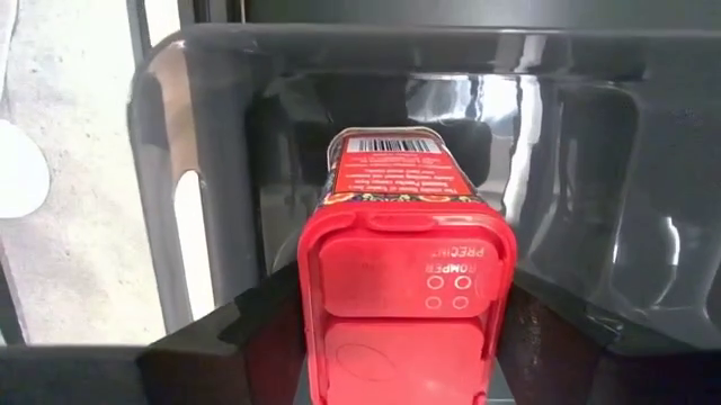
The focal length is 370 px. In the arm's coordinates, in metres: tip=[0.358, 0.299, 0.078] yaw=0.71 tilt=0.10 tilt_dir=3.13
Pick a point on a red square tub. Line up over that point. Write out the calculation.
Red square tub: at (400, 282)
Going straight down, the gripper lands at: (397, 269)
Offset right in the image ≈ 0.000 m
Offset up in the image ≈ 0.012 m (measured parallel to the ground, though from here the point appears below the landing spot)
Image right, in the arm's axes = (cos(yaw), sin(yaw)) = (cos(0.71), sin(0.71)) = (0.758, 0.652)
Image up, in the arm's axes = (-sin(yaw), cos(yaw)) = (-0.652, 0.758)
Move = offset right * image right + offset up * image up = 0.000 * (0.758, 0.652) + 0.012 * (-0.652, 0.758) = (-0.008, 0.009) m
New position = tip + move = (0.358, 0.299) + (-0.008, 0.009) = (0.350, 0.308) m
Length of the move = sqrt((-0.008)^2 + 0.009^2) = 0.012 m
Lined up before the move (within 0.02 m)? 0.012 < 0.02, so yes
